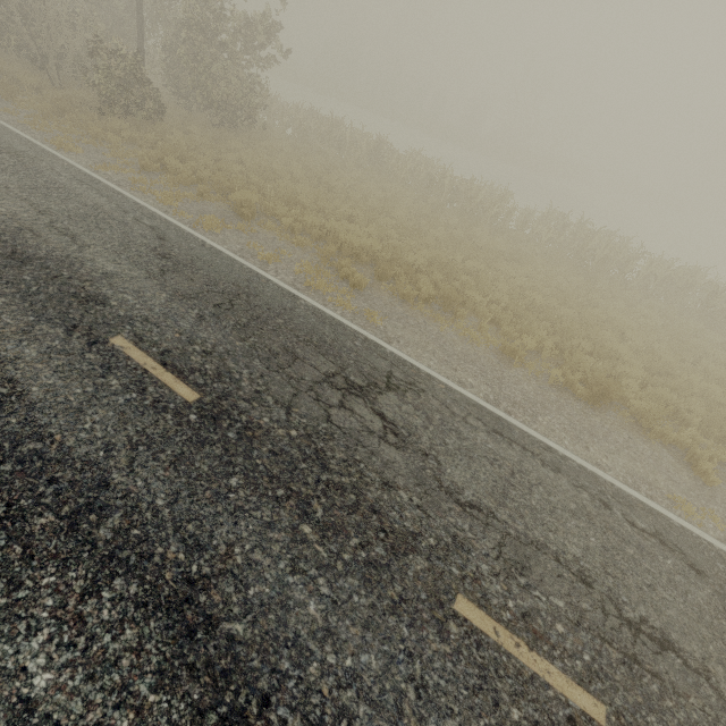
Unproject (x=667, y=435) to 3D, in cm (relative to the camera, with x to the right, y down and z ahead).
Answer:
(646, 153, 770)

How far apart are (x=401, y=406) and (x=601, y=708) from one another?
160 inches

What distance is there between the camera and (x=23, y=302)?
5590mm

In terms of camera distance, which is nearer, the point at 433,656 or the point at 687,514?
the point at 433,656

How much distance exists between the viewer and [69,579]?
327 cm

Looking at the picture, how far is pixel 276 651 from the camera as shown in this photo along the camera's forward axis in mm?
3246

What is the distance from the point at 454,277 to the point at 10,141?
1317cm

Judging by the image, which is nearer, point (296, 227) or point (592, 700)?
point (592, 700)

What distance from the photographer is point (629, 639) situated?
13.6 feet

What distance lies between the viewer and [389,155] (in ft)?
67.3

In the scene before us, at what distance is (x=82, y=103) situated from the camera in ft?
45.8

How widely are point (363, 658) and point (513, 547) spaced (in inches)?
91.8

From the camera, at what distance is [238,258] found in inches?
340

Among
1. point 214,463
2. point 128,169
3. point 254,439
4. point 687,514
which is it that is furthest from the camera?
point 128,169

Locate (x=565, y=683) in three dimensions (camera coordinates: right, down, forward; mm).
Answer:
(2026, 3207, 3633)

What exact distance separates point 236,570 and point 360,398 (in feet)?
9.94

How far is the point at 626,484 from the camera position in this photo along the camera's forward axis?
6336 mm

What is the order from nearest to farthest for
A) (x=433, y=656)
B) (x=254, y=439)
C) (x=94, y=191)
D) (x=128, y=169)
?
(x=433, y=656) → (x=254, y=439) → (x=94, y=191) → (x=128, y=169)

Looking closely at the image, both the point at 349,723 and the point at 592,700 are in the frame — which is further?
the point at 592,700

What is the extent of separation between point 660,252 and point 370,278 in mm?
28774
